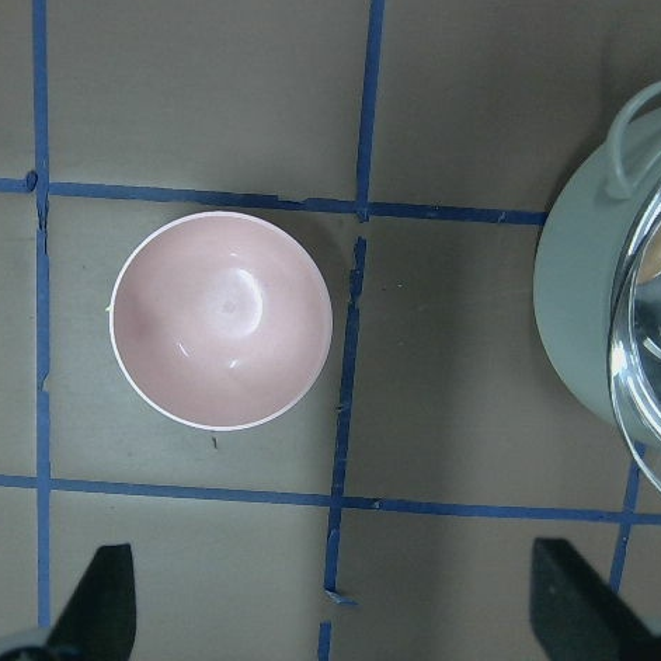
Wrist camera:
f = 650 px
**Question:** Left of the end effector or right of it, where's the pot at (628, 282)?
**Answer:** Should be right.

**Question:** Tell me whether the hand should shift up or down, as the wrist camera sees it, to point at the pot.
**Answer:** Shift up, then it points at the pot.

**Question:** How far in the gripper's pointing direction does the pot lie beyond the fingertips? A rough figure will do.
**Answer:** Approx. 21 centimeters.

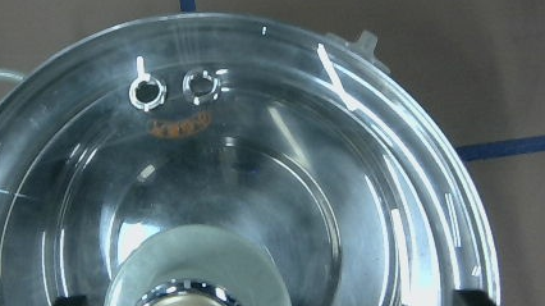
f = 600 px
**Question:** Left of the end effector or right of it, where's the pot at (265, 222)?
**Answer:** Should be right.

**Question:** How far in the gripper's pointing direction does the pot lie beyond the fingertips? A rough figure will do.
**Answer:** Approx. 18 centimeters.

